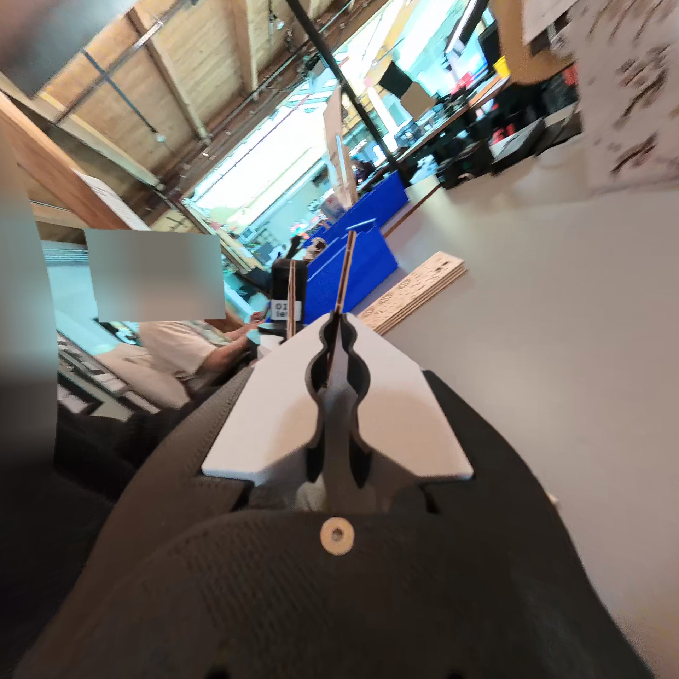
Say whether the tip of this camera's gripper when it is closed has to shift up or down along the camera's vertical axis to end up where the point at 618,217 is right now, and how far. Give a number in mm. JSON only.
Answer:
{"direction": "up", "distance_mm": 96}

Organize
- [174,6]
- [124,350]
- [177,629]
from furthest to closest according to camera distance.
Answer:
[174,6], [124,350], [177,629]

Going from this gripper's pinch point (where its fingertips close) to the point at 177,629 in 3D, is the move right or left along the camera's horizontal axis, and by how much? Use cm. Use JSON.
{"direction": "left", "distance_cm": 2.3}

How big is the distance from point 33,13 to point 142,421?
2.557 metres

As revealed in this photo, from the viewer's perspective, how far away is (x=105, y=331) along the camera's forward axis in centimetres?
409.6

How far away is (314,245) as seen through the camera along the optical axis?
1182mm

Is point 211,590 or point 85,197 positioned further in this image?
point 85,197

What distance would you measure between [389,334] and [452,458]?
12.88 inches

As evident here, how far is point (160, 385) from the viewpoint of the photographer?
1100 millimetres

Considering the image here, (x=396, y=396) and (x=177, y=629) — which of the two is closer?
(x=177, y=629)

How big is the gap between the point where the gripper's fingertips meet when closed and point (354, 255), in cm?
40.7

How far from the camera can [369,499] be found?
8.68 inches

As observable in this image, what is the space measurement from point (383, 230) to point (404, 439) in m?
0.914

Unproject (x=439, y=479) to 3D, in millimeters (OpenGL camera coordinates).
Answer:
(22, -31, -63)

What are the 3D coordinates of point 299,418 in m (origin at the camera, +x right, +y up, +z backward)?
(-0.011, -0.021, -0.077)

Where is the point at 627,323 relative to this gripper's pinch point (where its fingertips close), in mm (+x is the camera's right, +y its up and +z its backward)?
(186, -4, -31)

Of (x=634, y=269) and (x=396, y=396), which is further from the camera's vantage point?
(x=634, y=269)

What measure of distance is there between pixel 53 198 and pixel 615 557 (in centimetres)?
609.5

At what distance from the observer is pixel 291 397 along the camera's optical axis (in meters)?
0.084

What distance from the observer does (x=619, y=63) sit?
23.4cm

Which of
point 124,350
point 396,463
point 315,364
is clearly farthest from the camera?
point 124,350

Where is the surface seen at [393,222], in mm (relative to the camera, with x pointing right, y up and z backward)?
(172, 370, -900)

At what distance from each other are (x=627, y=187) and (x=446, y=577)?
0.384 m

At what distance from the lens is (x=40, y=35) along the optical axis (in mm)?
1558

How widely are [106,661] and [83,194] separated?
2222 mm

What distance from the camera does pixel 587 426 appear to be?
158 mm

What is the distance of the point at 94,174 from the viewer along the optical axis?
4.001 metres
